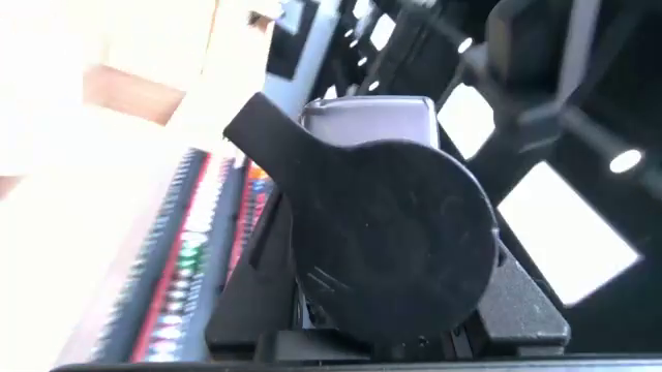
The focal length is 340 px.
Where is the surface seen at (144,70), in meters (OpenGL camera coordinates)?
(-0.534, 0.331, -0.971)

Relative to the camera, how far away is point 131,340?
17.41 inches

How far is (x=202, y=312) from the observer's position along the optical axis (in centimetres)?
50.9

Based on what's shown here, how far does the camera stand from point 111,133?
859 millimetres

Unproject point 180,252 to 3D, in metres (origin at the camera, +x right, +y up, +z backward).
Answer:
(-0.257, -0.117, -0.583)

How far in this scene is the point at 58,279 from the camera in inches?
17.15

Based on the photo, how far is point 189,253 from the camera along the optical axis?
23.10 inches

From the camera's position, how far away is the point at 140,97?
97.0cm

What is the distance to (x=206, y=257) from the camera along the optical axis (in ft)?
1.942

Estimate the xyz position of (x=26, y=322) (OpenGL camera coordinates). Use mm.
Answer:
(-337, -153, -374)

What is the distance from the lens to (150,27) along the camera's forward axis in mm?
919

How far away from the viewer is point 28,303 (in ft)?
1.275
